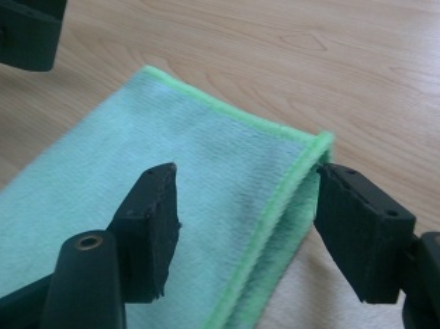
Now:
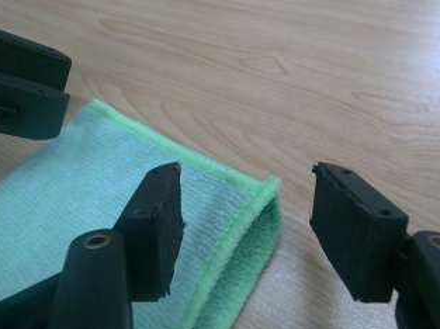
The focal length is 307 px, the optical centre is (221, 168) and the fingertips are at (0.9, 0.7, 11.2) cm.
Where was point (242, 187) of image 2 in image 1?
[297, 140]
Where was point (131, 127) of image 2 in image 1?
[185, 89]
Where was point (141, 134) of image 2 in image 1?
[194, 96]
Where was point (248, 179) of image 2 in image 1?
[302, 133]
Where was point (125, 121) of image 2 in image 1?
[179, 84]
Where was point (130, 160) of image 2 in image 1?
[184, 119]
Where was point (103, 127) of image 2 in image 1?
[157, 89]
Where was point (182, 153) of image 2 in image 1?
[235, 114]
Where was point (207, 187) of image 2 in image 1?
[262, 142]
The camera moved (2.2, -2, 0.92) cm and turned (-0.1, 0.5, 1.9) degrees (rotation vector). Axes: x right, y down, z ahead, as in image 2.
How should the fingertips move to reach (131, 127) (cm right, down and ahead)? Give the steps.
Same point in image 1: (185, 89)
Lens distortion: small
Without the rotation = (185, 89) rotated by (0.1, -0.5, -1.9) degrees = (180, 90)
Parallax in x = 180 - 131 = 49 px
Pixels from centre = 180 - 221 = -41 px
Depth = (focal length · move right - pixels from centre · move ahead) / parallax = (307 · 2.2 - (-41) · 0.92) / 49 = (675.4 - (-37.72)) / 49 = 713.12 / 49 = 14.6 cm
Right of the camera = (x - centre x) · depth / focal length = (131 - 221) · 14.6 / 307 = -4.3 cm
Down from the camera = (y - centre y) · depth / focal length = (127 - 168) · 14.6 / 307 = -1.9 cm
Offset = (right, down, depth) - fingertips = (-4.3, -1.9, 14.6) - (0.9, 0.7, 11.2) = (-5.2, -2.6, 3.4) cm
If I closed now, would that point be between the fingertips? no
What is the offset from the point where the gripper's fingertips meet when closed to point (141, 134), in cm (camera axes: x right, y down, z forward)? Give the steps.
Same point in image 1: (194, 96)
Lens distortion: small
Without the rotation = (194, 96) rotated by (0.1, -0.5, -1.9) degrees = (189, 96)
Parallax in x = 189 - 141 = 48 px
Pixels from centre = 189 - 221 = -32 px
Depth = (focal length · move right - pixels from centre · move ahead) / parallax = (307 · 2.2 - (-32) · 0.92) / 48 = (675.4 - (-29.44)) / 48 = 704.84 / 48 = 14.7 cm
Right of the camera = (x - centre x) · depth / focal length = (141 - 221) · 14.7 / 307 = -3.8 cm
Down from the camera = (y - centre y) · depth / focal length = (134 - 168) · 14.7 / 307 = -1.6 cm
Offset = (right, down, depth) - fingertips = (-3.8, -1.6, 14.7) - (0.9, 0.7, 11.2) = (-4.7, -2.3, 3.5) cm
If I closed now, would that point be between the fingertips? no
